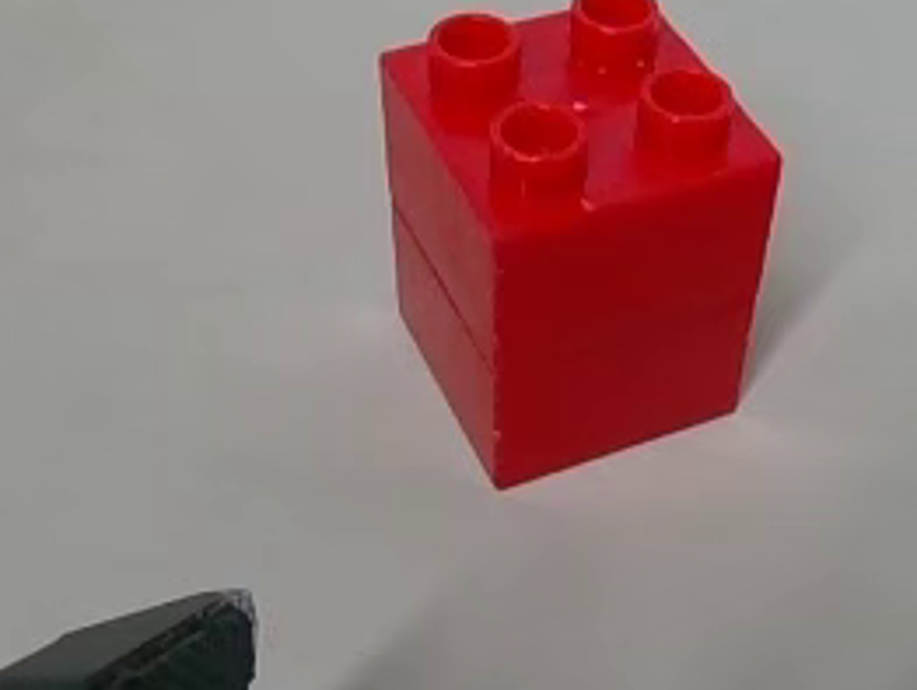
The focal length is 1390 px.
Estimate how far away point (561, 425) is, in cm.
13.8
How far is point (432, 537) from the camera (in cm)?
13.7
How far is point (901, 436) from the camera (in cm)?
14.9
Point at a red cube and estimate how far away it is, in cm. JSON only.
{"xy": [575, 229], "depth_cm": 12.0}
